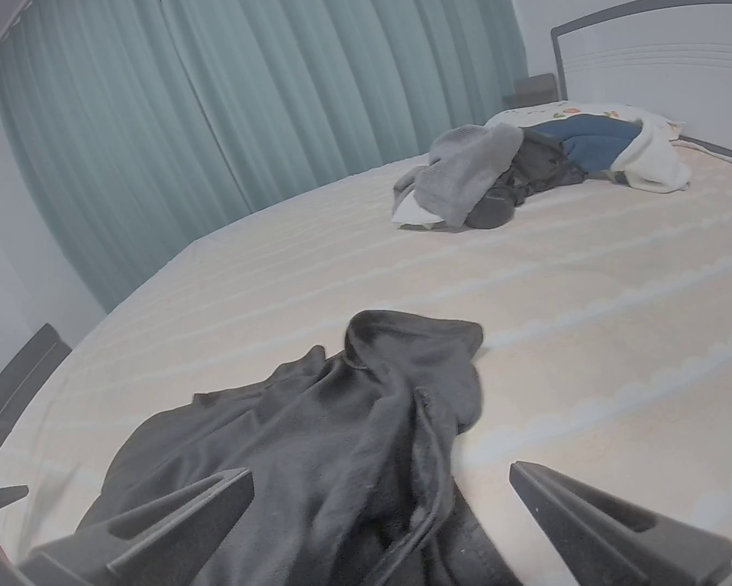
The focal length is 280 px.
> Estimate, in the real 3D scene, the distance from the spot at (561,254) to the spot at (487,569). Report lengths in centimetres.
I'd say 26.8 cm.
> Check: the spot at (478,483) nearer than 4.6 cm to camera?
No.
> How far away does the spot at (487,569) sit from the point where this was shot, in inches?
Looks like 2.8 in.
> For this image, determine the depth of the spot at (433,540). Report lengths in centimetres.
Depth: 8.9 cm.
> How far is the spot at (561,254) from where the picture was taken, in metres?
Around 0.244 m.
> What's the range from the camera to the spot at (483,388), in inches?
Looks like 6.2 in.
